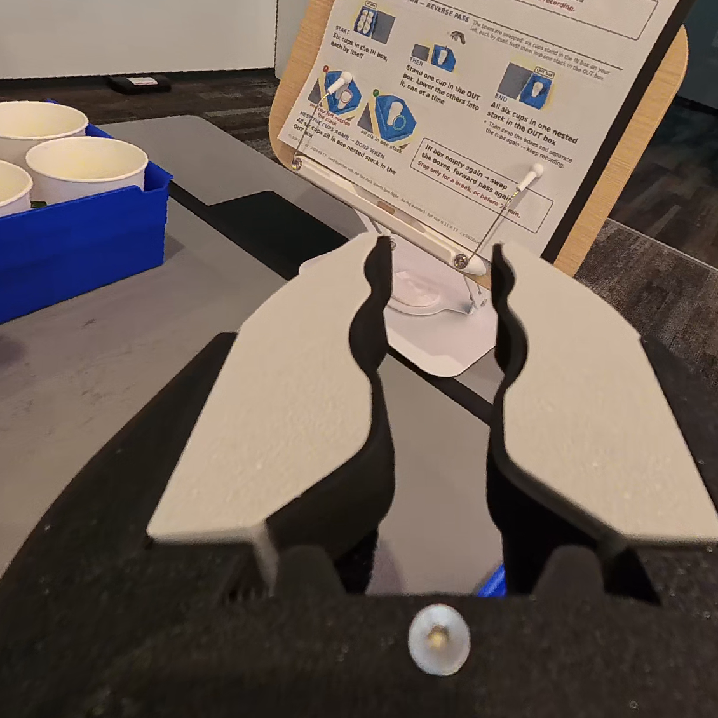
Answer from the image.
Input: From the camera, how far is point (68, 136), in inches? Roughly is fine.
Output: 20 inches.
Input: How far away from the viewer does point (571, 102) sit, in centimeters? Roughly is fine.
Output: 33 centimeters.
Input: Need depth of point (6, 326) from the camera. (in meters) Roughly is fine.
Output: 0.48 meters.
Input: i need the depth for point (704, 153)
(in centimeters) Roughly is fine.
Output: 393 centimeters.
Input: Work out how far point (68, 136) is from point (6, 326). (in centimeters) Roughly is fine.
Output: 18 centimeters.
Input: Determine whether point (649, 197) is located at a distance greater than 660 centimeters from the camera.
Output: No.
